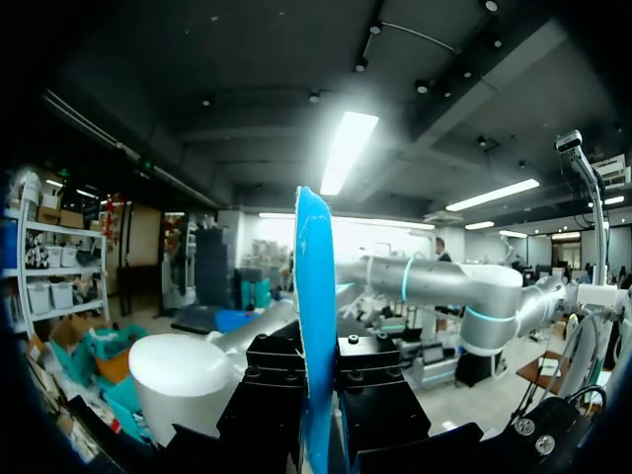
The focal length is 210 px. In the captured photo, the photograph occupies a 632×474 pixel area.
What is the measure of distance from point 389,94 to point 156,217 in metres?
4.814

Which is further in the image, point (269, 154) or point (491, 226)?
point (491, 226)

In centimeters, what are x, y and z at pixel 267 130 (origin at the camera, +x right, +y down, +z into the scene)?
(-69.1, -141.4, 231.2)

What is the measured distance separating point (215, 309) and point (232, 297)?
0.726 ft

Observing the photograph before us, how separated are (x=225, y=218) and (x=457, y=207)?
5383 millimetres

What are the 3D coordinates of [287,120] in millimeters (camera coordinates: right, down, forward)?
(-417, -1501, 2244)

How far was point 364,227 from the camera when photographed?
492.6 centimetres

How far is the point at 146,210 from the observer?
317.5 cm

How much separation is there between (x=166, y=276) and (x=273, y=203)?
10.073 ft

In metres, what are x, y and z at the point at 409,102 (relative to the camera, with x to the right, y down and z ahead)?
(0.969, -1.552, 1.779)

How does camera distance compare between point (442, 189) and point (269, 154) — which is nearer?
point (269, 154)

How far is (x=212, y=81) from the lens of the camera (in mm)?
1515

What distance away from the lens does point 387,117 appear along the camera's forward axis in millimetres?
2126

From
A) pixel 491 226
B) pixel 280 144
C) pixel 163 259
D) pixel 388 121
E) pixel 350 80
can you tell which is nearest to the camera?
pixel 350 80

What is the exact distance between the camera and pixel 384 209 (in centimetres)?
483.3

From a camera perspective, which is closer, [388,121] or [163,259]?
[388,121]

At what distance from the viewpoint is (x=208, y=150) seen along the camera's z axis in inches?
119.14

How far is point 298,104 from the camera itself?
2.066 m

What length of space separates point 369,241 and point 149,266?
5057mm

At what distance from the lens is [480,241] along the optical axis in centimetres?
454.2

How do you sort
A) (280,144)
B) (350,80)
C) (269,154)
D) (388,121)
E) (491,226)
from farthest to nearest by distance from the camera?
(491,226) → (269,154) → (280,144) → (388,121) → (350,80)

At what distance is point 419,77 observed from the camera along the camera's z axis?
54.46 inches

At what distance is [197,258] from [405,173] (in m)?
3.501
